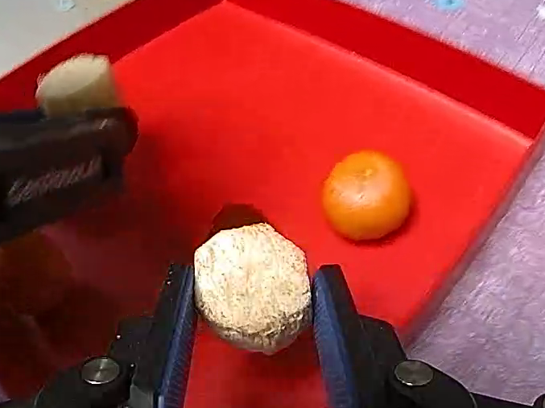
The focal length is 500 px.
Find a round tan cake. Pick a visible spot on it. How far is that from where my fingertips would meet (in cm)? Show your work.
Where the fingertips would meet: at (254, 285), depth ~ 12.9 cm
Round tan cake: at (249, 274), depth ~ 11.5 cm
Ahead = object depth - fingertip depth = 11.5 - 12.9 = -1.4 cm
Right of the fingertips ~ -0.1 cm
Down from the fingertips ~ -0.7 cm
Straight-line distance = sqrt(ahead**2 + right**2 + down**2) = sqrt((-1.4)**2 + (-0.1)**2 + (-0.7)**2) = 1.6 cm
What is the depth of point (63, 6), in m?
2.060
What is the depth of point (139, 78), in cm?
28.2
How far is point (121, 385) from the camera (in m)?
0.073
